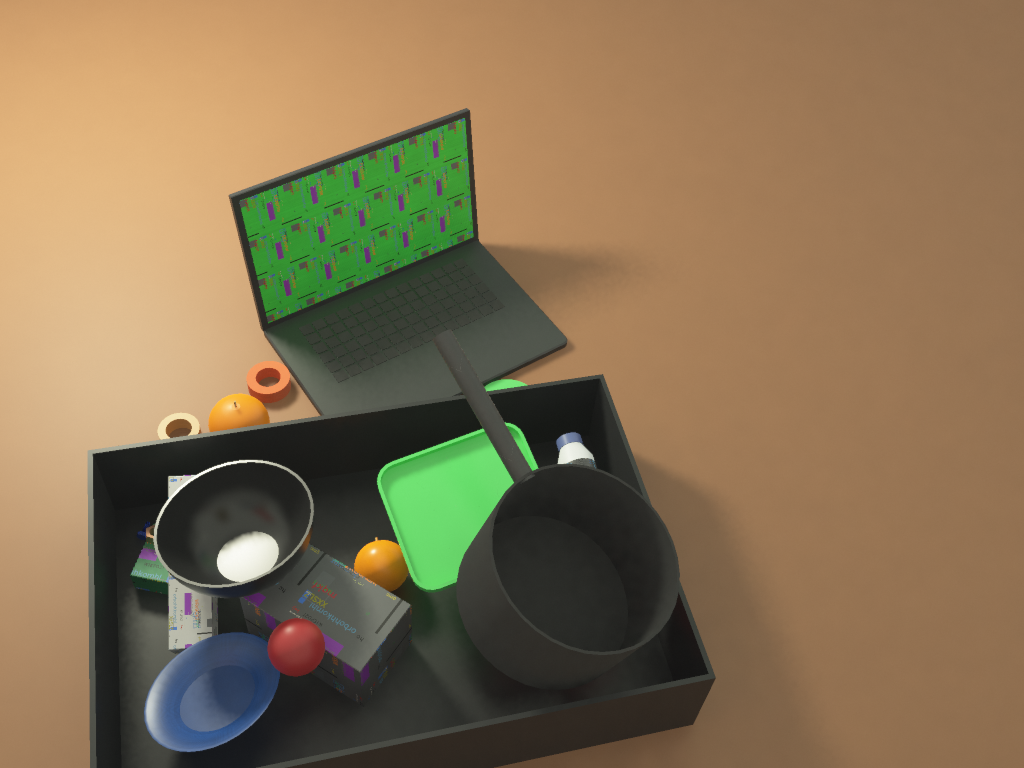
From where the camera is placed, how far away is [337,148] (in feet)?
5.813

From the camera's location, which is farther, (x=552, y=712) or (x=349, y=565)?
(x=349, y=565)

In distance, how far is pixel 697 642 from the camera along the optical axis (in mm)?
1142

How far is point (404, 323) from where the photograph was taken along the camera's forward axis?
1.531m

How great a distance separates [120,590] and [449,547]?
0.380 metres

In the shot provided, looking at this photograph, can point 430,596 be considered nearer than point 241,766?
No

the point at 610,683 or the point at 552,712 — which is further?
the point at 610,683

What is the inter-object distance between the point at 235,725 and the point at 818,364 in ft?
2.977

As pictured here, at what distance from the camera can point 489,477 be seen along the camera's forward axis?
1.262m

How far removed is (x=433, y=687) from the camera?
121.6 cm

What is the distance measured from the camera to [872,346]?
157.9 cm

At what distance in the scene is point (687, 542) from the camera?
135.6 centimetres

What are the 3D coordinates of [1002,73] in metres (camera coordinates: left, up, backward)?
(-0.887, 0.562, -2.021)

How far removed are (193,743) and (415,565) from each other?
0.939 feet

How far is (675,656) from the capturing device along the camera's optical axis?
1220mm

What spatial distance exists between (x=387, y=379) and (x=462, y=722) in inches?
18.61

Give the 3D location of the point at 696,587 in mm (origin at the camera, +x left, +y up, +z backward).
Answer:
(-218, -240, -1318)
